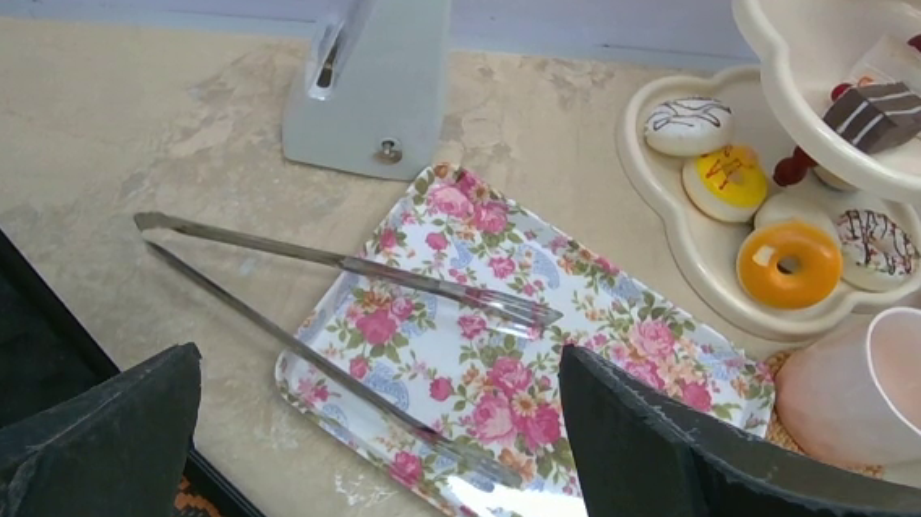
Q: remaining TCP advance to the pink mug in m? Roughly is fine. Just the number.
A: 0.11
Q: Give the along-axis distance from the fingertip plane to the flowered tray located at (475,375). Answer in m. Roughly is fine. Just the number.
A: 0.14
Q: How far to the left or right of where the gripper is pointing is the flowered tray in m? Roughly is fine. Just the number. Positive means right.
A: 0.05
